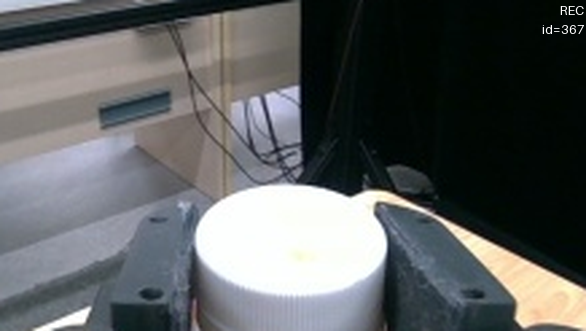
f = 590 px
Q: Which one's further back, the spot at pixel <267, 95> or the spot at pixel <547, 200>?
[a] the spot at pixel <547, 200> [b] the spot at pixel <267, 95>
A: [b]
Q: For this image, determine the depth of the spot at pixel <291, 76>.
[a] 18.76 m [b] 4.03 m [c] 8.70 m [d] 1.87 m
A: [d]
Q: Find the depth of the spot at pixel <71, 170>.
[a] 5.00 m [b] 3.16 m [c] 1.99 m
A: [c]
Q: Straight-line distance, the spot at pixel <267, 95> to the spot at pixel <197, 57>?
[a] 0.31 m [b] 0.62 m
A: [a]
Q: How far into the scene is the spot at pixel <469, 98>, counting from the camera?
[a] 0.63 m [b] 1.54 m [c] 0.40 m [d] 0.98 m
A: [b]
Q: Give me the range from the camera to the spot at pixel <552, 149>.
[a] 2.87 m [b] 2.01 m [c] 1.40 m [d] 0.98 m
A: [c]
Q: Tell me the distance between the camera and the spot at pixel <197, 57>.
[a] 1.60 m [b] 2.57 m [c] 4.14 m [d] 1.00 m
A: [a]
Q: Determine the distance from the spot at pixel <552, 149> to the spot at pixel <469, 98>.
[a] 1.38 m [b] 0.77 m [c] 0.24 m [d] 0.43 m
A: [c]
